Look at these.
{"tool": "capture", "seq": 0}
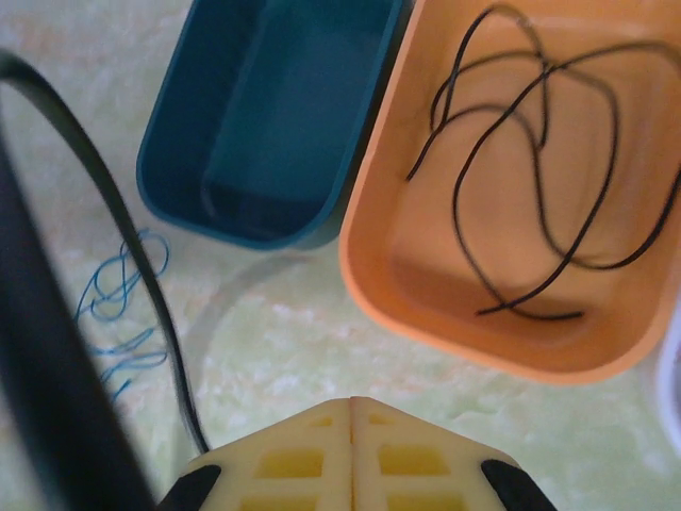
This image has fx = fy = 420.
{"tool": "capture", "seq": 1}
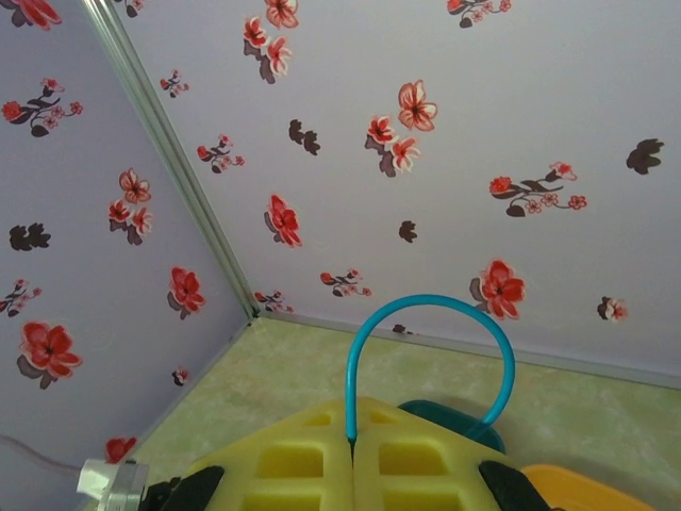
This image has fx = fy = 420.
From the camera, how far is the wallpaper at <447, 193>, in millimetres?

It's roughly 617mm from the lens.

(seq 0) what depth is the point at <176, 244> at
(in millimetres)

The camera is 358mm from the point at <176, 244>.

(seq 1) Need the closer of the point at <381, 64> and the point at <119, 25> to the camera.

The point at <381, 64> is the nearer one.

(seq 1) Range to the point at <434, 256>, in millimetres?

It's roughly 691mm from the lens.

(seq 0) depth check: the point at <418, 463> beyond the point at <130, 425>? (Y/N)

N

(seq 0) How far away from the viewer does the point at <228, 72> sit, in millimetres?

Approximately 347mm.

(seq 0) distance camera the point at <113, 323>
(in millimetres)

The point at <113, 323> sits about 367mm away.

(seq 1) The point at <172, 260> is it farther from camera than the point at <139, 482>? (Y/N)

Y

